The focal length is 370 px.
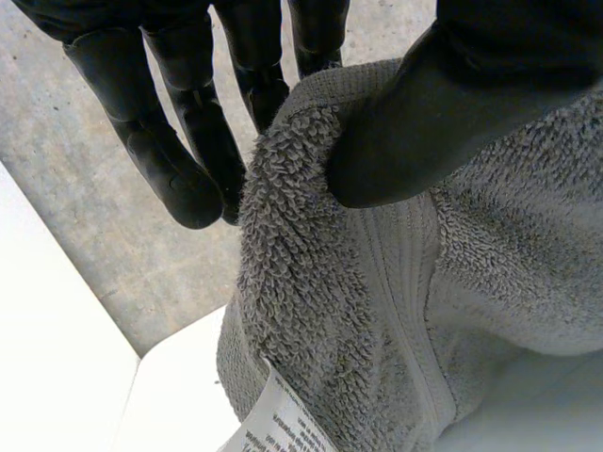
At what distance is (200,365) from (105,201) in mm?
348

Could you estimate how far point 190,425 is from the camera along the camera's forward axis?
1.554ft

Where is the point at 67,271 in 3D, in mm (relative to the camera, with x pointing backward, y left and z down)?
(-648, 415, 75)

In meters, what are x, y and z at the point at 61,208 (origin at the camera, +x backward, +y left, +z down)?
(-0.664, 0.435, -0.037)

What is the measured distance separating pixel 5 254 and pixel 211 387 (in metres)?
0.339

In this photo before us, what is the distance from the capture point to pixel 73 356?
52.8 cm

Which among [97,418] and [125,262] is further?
[125,262]

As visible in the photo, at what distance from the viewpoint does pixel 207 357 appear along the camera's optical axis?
23.98 inches

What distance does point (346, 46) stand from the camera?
2.435 feet

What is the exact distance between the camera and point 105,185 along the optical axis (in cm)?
67.6

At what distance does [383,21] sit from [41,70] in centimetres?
64.2

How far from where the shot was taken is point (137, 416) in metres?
0.540

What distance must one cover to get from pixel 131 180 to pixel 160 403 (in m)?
0.392

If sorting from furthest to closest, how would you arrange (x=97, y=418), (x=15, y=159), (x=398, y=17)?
(x=398, y=17), (x=15, y=159), (x=97, y=418)

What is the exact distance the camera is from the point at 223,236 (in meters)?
0.748

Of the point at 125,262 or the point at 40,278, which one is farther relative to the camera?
the point at 125,262

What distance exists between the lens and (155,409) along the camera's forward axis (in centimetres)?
53.6

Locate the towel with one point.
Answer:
[377, 311]
